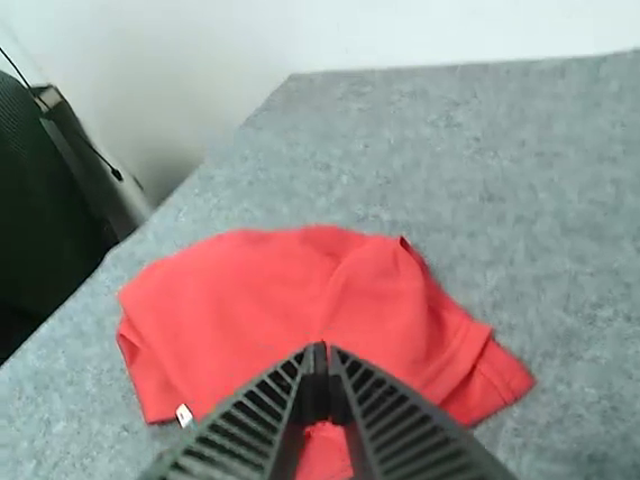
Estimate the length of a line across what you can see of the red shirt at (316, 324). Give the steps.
Real size ≈ 23.8 cm
Edges: (120, 323), (486, 325)
Apparent size = √((486 - 120)² + (325 - 323)²) = 366 px
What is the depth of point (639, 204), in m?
0.31
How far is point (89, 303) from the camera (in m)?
0.42
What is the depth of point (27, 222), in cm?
55.8
